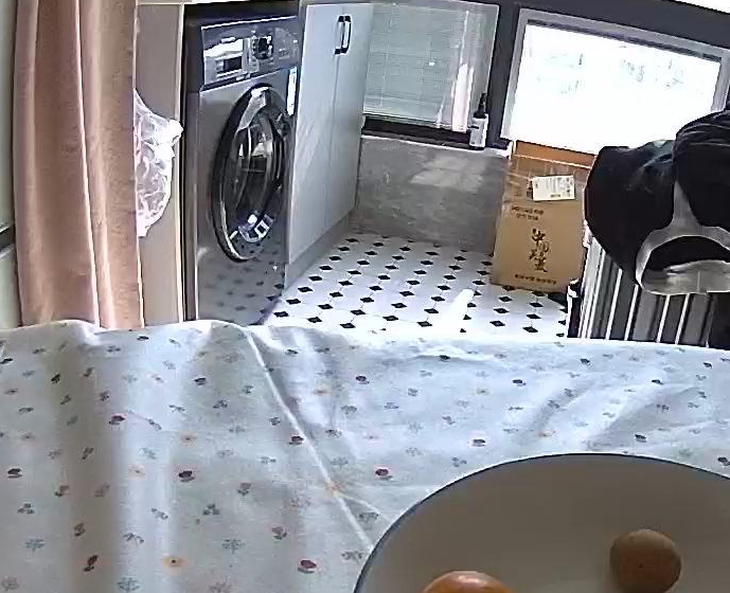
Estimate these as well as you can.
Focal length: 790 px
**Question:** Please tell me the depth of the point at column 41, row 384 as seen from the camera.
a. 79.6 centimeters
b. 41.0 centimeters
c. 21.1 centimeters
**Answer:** b

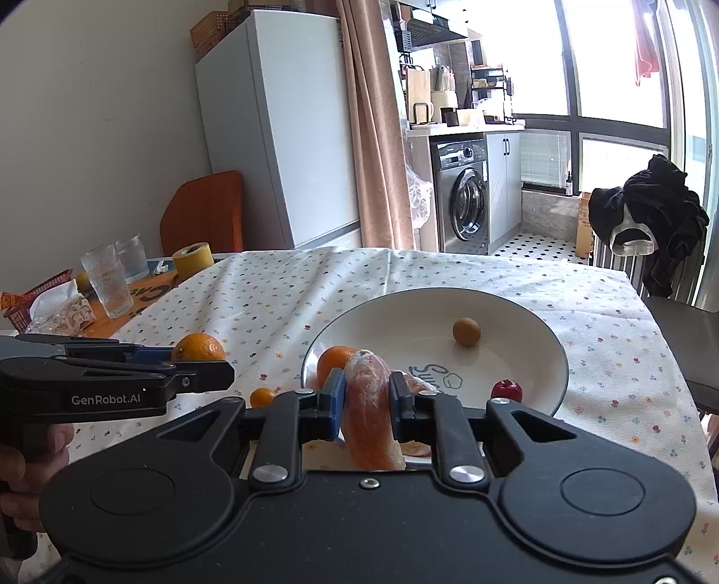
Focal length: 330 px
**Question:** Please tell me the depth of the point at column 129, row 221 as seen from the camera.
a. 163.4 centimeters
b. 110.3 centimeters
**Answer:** b

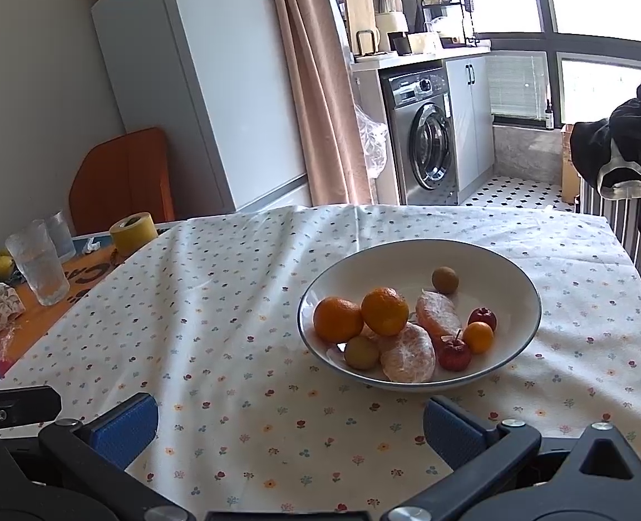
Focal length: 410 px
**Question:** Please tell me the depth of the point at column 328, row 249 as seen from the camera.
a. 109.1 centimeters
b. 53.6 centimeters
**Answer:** b

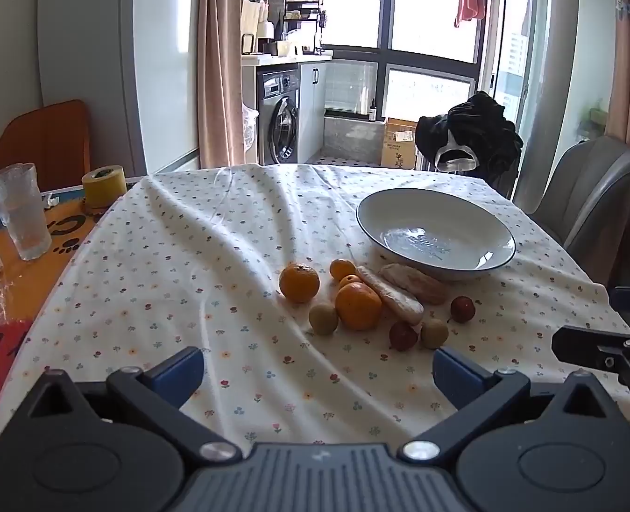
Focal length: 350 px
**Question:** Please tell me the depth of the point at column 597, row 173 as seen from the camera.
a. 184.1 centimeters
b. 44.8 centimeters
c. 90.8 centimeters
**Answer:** c

